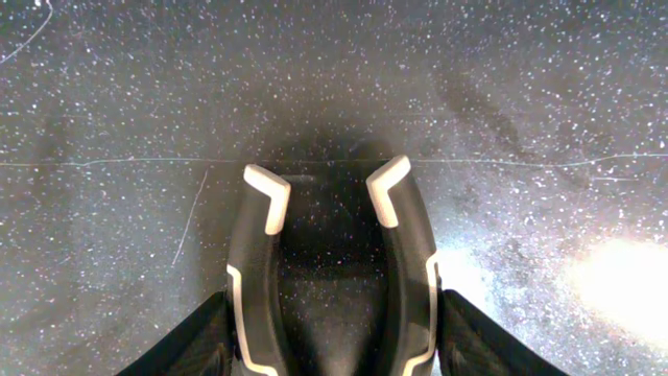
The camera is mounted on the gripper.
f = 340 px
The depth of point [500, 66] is 10 centimetres.
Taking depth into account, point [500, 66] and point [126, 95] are 11 centimetres apart.
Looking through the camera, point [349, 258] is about 10 centimetres away.
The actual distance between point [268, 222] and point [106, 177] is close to 5 centimetres.
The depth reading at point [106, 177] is 10 centimetres.
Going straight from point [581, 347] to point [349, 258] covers 8 centimetres.
